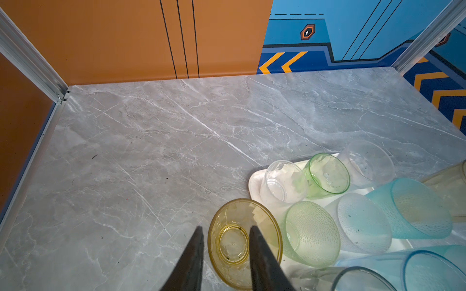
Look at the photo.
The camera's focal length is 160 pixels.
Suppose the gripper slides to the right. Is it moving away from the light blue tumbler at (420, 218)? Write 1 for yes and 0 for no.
0

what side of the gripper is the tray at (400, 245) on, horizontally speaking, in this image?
right

